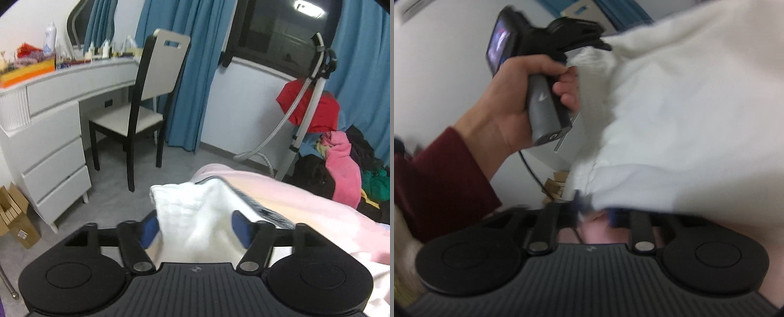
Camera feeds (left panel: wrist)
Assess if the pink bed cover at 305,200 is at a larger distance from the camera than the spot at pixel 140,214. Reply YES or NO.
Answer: NO
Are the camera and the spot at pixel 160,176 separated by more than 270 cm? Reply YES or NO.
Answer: NO
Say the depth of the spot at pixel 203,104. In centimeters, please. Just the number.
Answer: 152.7
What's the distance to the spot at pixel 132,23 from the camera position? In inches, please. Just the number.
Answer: 50.1
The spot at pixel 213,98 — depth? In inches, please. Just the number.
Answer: 61.7
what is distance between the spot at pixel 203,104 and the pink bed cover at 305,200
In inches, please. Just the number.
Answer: 53.5
